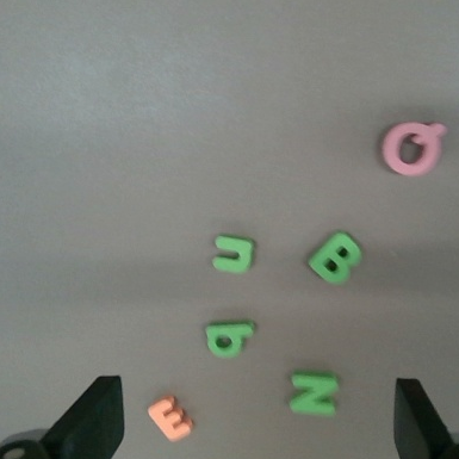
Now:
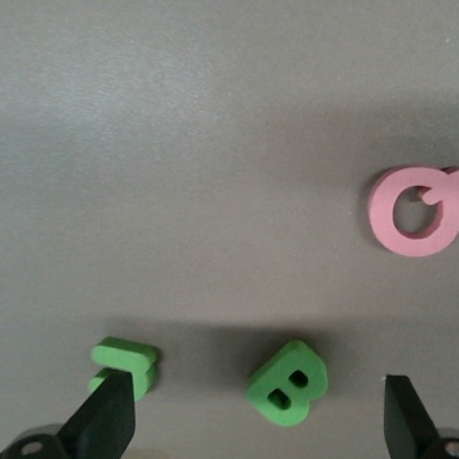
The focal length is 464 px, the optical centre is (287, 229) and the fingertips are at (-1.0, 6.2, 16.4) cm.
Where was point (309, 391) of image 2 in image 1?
[350, 260]
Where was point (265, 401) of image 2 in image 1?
[322, 267]
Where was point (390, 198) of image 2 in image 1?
[396, 141]
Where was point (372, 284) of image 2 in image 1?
[387, 195]
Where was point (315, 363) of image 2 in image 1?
[353, 243]
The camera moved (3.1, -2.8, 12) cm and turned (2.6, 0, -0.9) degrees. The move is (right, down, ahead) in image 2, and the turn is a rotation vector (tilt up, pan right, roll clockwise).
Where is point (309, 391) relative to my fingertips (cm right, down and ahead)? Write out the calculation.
In image 1: (350, 260)
Lens distortion: small
Without the rotation = (350, 260) rotated by (-2.6, 0, 0.9) degrees = (350, 282)
Parallax in y = 282 − 391 = -109 px
Pixels from centre = 282 − 229 = 53 px
Depth = (focal length × move down − pixels from centre × move ahead) ÷ parallax = (464 × (-2.8) − 53 × 12) ÷ (-109) = (-1299.2 − 636) ÷ (-109) = -1935.2 ÷ (-109) = 17.8 cm
Right of the camera = (x − centre x) × depth ÷ focal length = (309 − 287) × 17.8 ÷ 464 = 0.8 cm
Down from the camera = (y − centre y) × depth ÷ focal length = (391 − 229) × 17.8 ÷ 464 = 6.2 cm
From the fingertips = (right, down, depth) − fingertips = (0.8, 6.2, 17.8) − (-1.0, 6.2, 16.4) = (1.8, 0.0, 1.4) cm
Between the fingers? maybe
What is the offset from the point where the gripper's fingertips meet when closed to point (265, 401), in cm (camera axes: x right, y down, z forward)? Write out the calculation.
In image 1: (322, 267)
Lens distortion: small
Without the rotation = (322, 267) rotated by (-2.6, 0, 0.9) degrees = (321, 289)
Parallax in y = 289 − 401 = -112 px
Pixels from centre = 289 − 229 = 60 px
Depth = (focal length × move down − pixels from centre × move ahead) ÷ parallax = (464 × (-2.8) − 60 × 12) ÷ (-112) = (-1299.2 − 720) ÷ (-112) = -2019.2 ÷ (-112) = 18.0 cm
Right of the camera = (x − centre x) × depth ÷ focal length = (265 − 287) × 18.0 ÷ 464 = -0.9 cm
Down from the camera = (y − centre y) × depth ÷ focal length = (401 − 229) × 18.0 ÷ 464 = 6.7 cm
From the fingertips = (right, down, depth) − fingertips = (-0.9, 6.7, 18.0) − (-1.0, 6.2, 16.4) = (0.1, 0.5, 1.6) cm
Between the fingers? no
